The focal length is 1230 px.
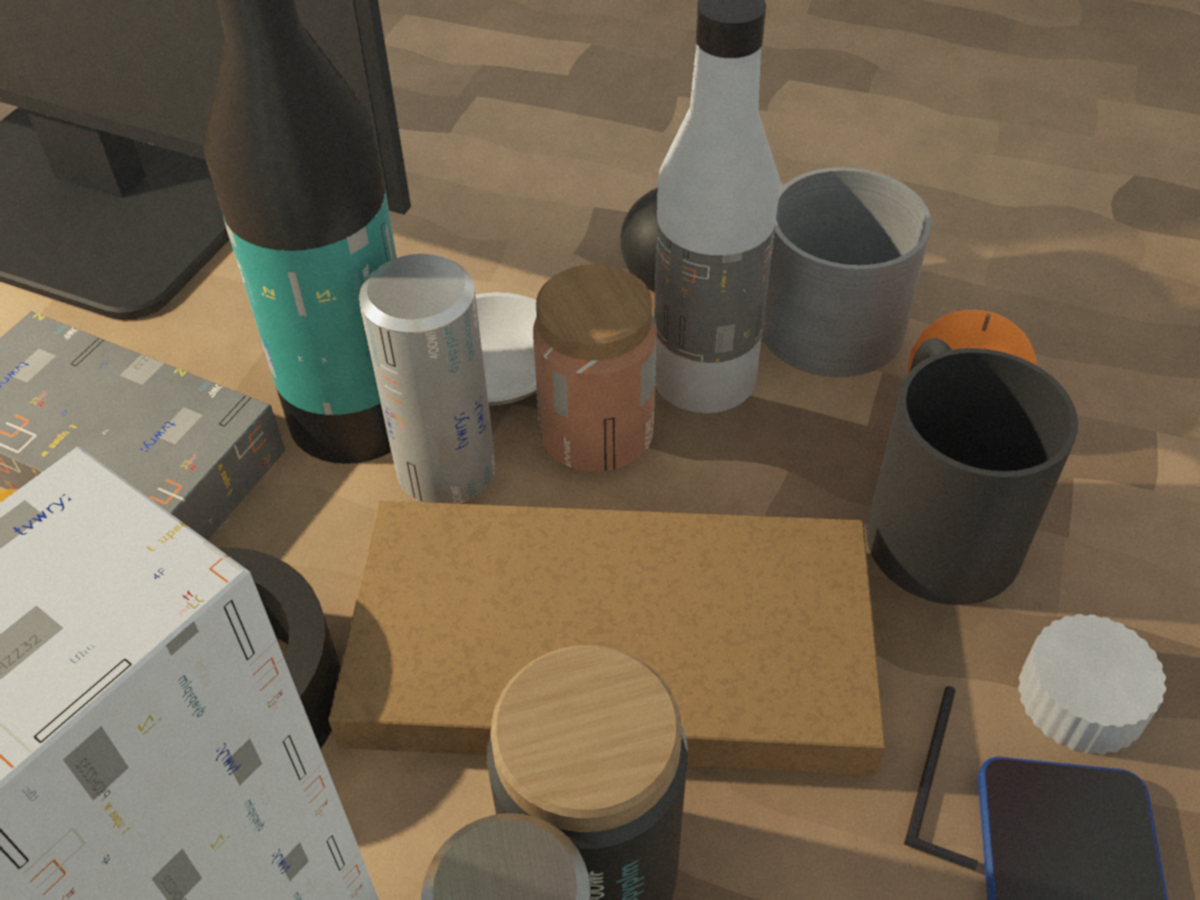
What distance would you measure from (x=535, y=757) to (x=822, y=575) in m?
0.22

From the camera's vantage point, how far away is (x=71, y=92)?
73.8 centimetres

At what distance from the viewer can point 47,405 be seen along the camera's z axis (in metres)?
0.65

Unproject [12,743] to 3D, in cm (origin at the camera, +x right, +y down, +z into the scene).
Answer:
(-10.9, 5.4, 22.9)

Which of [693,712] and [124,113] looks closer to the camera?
[693,712]

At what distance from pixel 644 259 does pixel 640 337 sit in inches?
5.03

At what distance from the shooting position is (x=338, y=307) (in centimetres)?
58.9

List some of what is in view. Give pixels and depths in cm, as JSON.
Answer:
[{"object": "mug", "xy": [955, 506], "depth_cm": 55.4}, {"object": "hex key", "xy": [926, 789], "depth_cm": 54.1}]

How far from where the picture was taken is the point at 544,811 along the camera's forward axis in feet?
1.34

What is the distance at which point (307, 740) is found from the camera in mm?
306

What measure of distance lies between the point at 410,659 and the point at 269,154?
230mm

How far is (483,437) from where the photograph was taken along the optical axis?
0.63 metres

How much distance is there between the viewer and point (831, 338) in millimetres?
688

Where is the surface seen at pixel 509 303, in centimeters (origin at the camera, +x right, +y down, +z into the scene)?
(-5.3, -8.6, 72.7)

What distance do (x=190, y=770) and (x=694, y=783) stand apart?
31.7cm

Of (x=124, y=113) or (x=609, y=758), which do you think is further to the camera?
(x=124, y=113)

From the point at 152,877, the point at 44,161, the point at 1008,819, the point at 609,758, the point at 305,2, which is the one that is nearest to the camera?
the point at 152,877

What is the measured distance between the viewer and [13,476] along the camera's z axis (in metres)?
0.65
